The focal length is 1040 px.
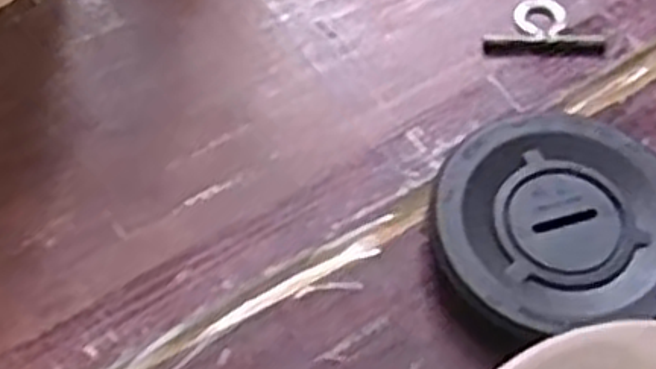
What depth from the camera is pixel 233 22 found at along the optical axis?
58.5cm

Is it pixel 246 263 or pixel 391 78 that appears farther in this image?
pixel 391 78

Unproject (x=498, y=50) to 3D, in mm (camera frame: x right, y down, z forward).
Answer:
(97, -76, 584)

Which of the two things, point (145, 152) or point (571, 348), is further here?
point (145, 152)

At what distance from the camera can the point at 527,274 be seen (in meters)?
0.48

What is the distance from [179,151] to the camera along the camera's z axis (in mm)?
540

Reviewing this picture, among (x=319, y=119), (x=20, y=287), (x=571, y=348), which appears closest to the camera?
(x=571, y=348)

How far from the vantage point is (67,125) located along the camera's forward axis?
0.55 m

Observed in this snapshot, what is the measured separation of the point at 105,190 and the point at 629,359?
269 mm

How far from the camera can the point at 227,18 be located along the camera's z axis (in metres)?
0.59

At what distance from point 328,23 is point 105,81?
0.415 ft

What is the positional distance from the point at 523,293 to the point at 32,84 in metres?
0.28

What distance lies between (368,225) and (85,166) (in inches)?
5.68

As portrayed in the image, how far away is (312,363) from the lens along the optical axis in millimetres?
483

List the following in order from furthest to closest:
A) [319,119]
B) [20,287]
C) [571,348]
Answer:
[319,119] > [20,287] > [571,348]

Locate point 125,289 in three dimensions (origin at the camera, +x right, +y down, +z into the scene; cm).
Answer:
(-9.5, 4.9, 49.9)

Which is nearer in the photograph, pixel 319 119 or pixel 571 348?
pixel 571 348

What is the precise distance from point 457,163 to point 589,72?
12.1 cm

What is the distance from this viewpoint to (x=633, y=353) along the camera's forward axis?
0.39m

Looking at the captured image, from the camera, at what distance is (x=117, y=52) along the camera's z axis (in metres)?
0.57

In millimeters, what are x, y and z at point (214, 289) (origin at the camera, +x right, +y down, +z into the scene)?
(-53, 50, 501)

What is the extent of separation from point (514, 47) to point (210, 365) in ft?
0.81

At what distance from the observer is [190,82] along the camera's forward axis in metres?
0.56
